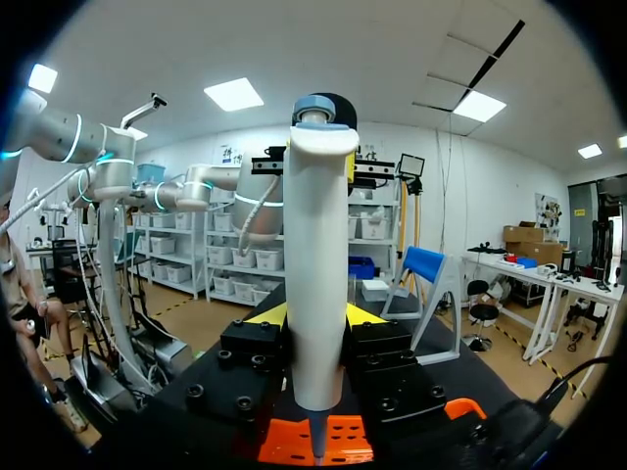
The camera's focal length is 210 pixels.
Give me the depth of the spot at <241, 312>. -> 2.22 m.
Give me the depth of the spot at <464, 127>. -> 2.26 m.
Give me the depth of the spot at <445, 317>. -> 2.09 m.
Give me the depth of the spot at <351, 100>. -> 2.18 m.
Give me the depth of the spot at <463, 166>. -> 2.51 m.
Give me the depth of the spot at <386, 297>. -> 0.85 m.
